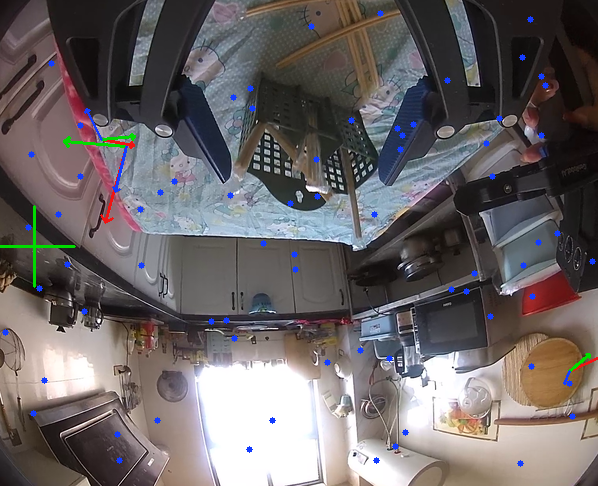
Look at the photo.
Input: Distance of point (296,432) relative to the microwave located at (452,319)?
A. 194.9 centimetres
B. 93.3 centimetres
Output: A
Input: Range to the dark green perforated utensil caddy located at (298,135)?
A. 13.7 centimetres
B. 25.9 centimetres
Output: B
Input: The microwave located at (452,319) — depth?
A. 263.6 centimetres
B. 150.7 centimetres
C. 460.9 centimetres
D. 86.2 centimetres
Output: D
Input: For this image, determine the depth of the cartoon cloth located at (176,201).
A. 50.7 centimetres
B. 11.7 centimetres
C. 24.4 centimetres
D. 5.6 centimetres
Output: A
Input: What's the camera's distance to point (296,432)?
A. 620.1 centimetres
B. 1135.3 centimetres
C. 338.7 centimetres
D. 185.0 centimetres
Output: D
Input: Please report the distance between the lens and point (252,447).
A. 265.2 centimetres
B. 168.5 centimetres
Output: B
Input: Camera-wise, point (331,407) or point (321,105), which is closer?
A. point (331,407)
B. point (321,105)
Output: B
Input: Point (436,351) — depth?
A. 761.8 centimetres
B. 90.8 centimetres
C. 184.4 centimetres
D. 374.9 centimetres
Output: B
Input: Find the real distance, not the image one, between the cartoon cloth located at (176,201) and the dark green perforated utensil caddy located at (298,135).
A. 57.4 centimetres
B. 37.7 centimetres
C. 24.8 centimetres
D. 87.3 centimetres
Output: B
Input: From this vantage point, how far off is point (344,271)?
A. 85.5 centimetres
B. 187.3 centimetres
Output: B
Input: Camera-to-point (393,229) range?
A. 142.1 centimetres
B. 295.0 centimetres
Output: A
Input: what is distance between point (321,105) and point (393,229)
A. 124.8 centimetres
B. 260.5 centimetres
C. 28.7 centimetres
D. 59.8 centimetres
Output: A
